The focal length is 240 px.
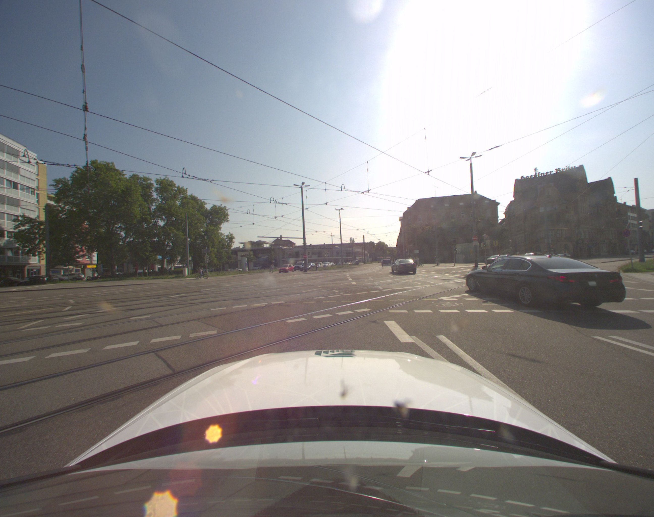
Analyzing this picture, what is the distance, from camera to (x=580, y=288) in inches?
229

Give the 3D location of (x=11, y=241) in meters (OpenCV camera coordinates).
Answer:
(-51.17, -2.48, 39.17)

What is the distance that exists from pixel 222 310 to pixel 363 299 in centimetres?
498

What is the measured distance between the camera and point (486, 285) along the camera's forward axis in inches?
355

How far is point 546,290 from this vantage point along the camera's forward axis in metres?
6.30

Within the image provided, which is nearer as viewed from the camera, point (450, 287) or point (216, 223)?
point (450, 287)

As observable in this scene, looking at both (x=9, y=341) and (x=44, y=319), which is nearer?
(x=9, y=341)

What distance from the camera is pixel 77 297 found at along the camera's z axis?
15384mm

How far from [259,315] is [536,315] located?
23.6 ft

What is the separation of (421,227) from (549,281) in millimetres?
70250

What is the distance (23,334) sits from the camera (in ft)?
19.7

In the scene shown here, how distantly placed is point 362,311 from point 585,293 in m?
5.18

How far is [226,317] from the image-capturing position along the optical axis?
23.5 ft

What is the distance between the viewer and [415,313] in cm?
649

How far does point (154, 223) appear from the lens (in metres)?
50.3

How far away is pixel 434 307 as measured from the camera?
286 inches

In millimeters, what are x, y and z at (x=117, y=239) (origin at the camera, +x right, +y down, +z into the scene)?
(-43067, -3427, 49144)

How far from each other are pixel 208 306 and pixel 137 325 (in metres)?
2.73

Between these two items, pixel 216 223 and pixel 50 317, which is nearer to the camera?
pixel 50 317

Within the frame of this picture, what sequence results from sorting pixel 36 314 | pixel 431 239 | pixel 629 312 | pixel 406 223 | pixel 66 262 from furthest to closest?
pixel 406 223
pixel 431 239
pixel 66 262
pixel 36 314
pixel 629 312

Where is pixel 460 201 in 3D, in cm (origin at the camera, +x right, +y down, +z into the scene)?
(3776, -1591, 7143)

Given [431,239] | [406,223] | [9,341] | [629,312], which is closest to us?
[9,341]

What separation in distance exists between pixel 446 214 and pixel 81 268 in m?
94.4
